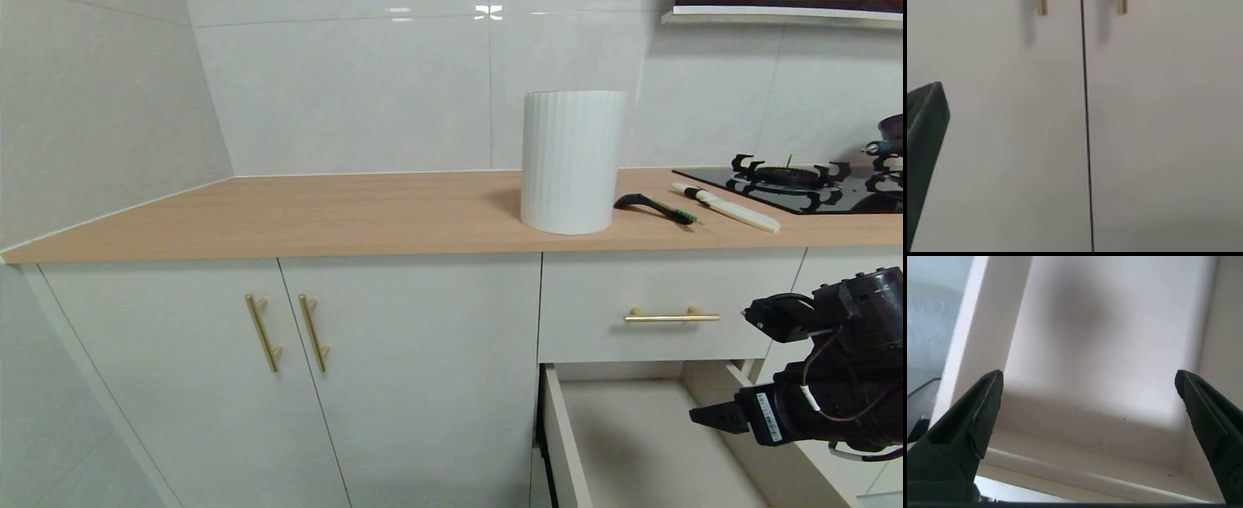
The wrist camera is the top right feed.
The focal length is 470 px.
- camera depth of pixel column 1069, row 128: 57 cm
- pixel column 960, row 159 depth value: 60 cm
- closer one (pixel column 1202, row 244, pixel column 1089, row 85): pixel column 1089, row 85
